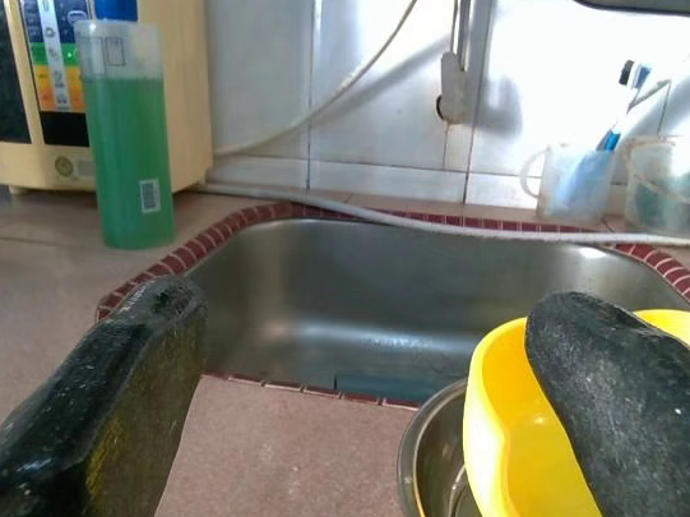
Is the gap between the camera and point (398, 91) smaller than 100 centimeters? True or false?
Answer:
true
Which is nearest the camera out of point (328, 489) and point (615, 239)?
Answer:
point (328, 489)
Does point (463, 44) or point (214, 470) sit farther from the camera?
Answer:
point (463, 44)
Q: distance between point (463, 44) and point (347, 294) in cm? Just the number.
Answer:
29.9
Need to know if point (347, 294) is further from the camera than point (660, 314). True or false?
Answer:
true
